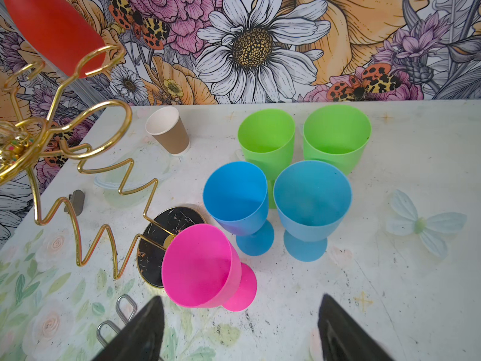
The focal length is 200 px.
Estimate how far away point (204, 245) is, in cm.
27.2
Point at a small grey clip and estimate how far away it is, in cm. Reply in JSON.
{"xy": [77, 197], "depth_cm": 53.5}
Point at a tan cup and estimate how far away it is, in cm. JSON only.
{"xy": [165, 127], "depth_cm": 51.1}
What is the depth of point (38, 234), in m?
0.528
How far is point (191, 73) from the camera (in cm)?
58.2
